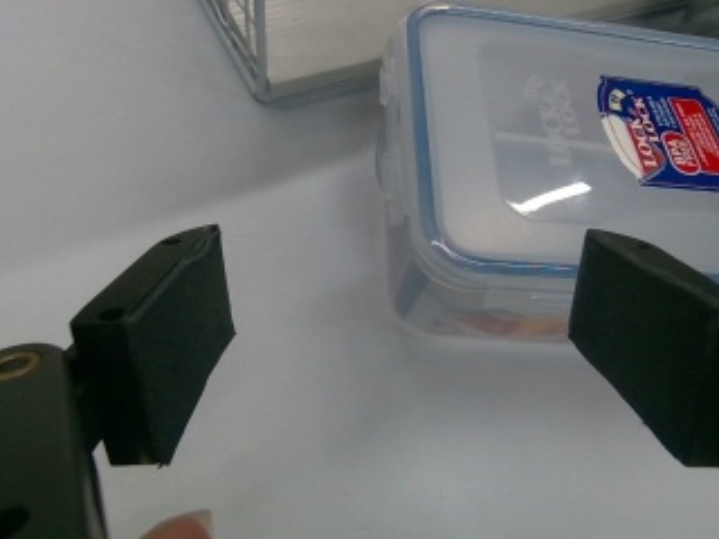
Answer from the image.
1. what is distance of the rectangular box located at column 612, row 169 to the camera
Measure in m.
0.159
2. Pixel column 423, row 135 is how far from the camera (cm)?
15.9
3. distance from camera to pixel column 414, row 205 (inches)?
5.9
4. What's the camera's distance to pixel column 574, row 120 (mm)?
167
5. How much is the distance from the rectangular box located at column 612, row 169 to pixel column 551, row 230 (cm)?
3.5
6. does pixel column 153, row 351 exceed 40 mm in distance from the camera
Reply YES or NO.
YES
